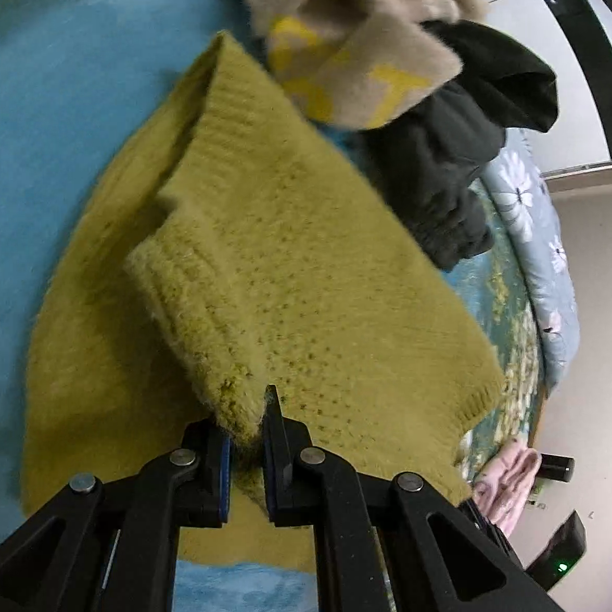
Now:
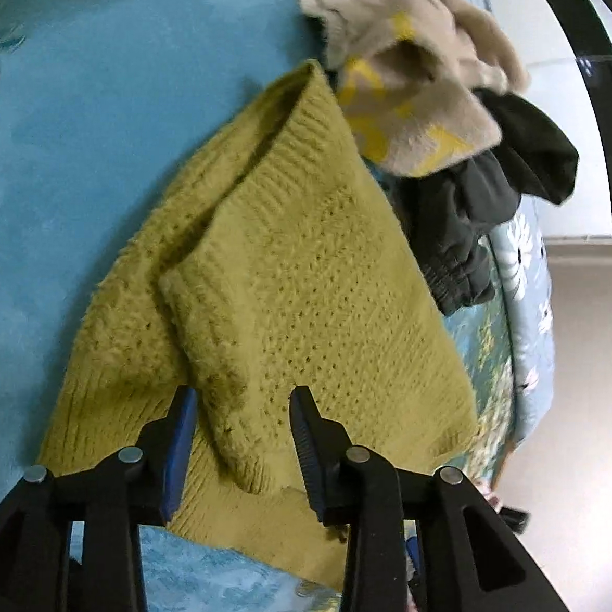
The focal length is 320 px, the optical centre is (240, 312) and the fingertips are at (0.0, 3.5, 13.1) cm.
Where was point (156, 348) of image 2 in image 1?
[102, 372]
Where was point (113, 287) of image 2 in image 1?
[49, 317]
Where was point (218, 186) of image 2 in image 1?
[137, 186]
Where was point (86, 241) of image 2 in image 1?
[19, 278]
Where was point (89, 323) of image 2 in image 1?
[35, 357]
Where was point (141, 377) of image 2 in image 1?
[94, 403]
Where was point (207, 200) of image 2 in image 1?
[127, 202]
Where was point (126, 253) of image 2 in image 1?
[53, 281]
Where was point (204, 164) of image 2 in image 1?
[118, 170]
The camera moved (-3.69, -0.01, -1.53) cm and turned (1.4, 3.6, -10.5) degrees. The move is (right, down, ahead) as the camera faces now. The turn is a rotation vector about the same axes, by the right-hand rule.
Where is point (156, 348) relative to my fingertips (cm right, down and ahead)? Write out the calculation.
Match in image 1: (102, 372)
Lens distortion: too large to triangulate
Depth by eye ≈ 14.3 cm
Right of the camera ≈ -3.9 cm
Down from the camera ≈ 1.7 cm
Offset = (right, down, depth) - fingertips = (-3.9, 1.7, 14.3) - (0.0, 3.5, 13.1) = (-3.9, -1.8, 1.2) cm
Is that point where the fingertips would close? no
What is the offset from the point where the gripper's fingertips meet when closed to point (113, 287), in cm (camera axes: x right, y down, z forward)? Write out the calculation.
Match in image 1: (49, 317)
Lens distortion: too large to triangulate
Depth by eye ≈ 13.6 cm
Right of the camera ≈ -5.7 cm
Down from the camera ≈ -1.1 cm
Offset = (right, down, depth) - fingertips = (-5.7, -1.1, 13.6) - (0.0, 3.5, 13.1) = (-5.7, -4.6, 0.5) cm
Is that point where the fingertips would close? no
